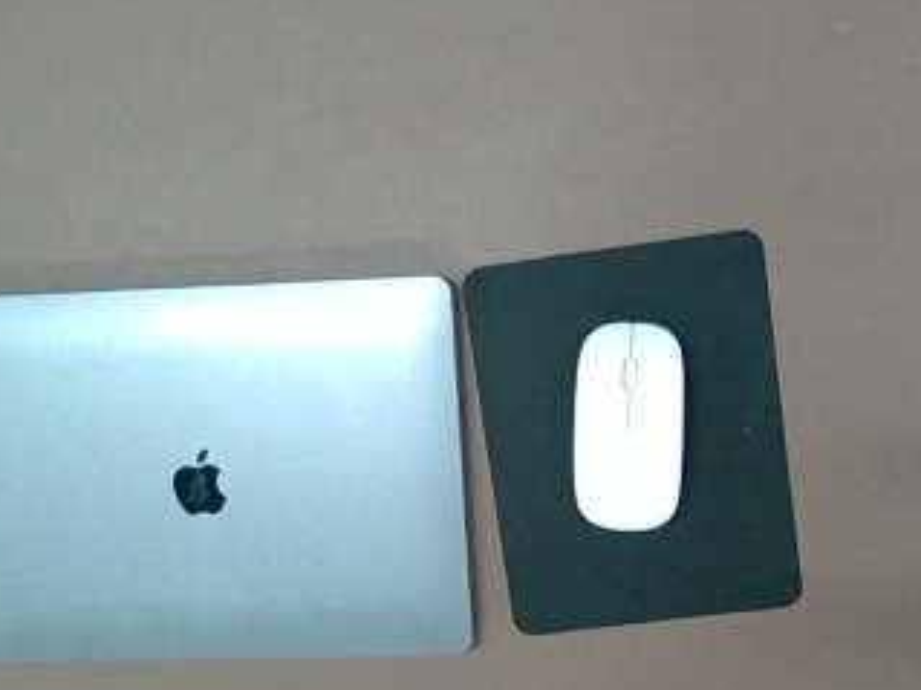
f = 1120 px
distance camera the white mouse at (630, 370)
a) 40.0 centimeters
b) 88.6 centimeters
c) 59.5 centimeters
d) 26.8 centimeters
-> c)
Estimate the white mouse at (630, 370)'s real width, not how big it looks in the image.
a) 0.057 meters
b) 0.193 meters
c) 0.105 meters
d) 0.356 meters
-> a)
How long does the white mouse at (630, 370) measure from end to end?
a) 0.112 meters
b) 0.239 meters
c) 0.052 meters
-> a)
